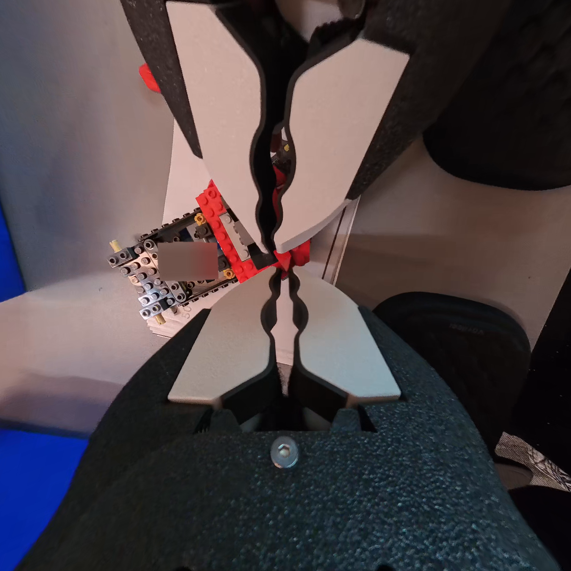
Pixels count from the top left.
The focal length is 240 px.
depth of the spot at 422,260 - 7 in.
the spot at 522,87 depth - 5 in.
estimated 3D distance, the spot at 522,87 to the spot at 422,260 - 4 in.
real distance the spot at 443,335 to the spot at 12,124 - 13 in.
